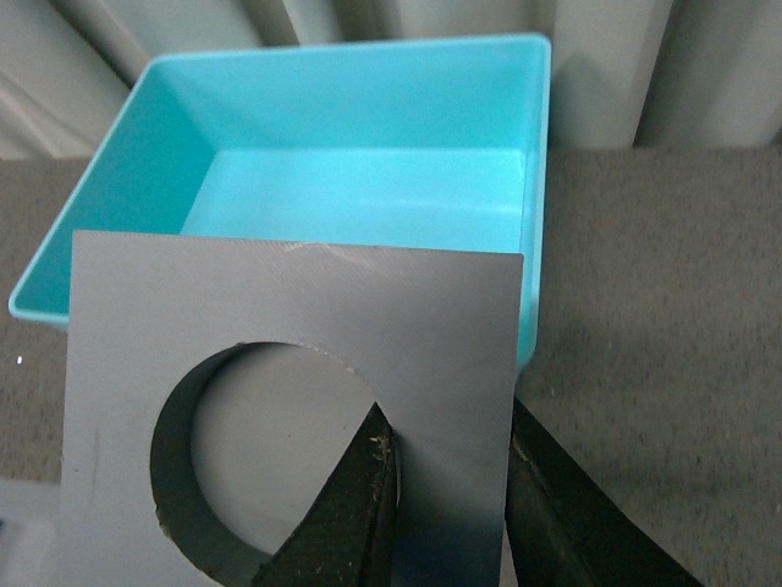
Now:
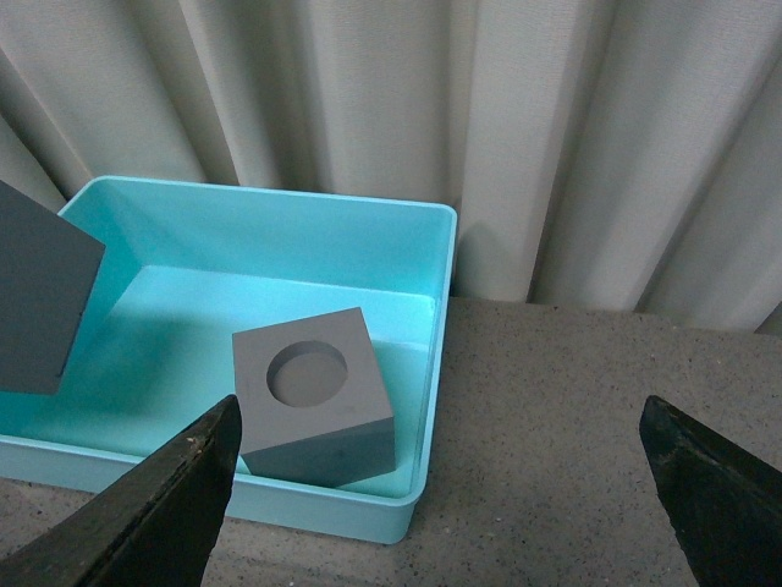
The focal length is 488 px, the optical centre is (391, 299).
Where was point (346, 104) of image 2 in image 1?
out of view
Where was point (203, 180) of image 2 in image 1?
[261, 46]
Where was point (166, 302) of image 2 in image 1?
[246, 186]
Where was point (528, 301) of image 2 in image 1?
[635, 145]
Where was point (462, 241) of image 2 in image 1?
[557, 78]
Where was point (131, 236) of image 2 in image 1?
[200, 121]
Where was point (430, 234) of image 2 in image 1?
[520, 75]
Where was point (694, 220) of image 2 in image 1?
out of view
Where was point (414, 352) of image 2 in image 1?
[507, 214]
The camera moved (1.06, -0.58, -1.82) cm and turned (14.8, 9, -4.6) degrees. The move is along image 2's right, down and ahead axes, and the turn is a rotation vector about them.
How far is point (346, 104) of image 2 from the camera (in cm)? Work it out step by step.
In image 1: out of view, so can't triangulate
Depth by eye ≈ 35.4 cm
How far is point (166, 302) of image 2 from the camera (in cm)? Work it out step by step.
In image 1: (246, 186)
Lens distortion: small
Corrected for the turn = (246, 186) rotated by (-14.8, -9, 4.6) degrees = (168, 297)
Parallax in y = 297 − 302 = -5 px, too small to triangulate
Depth by eye ≈ 45.9 cm
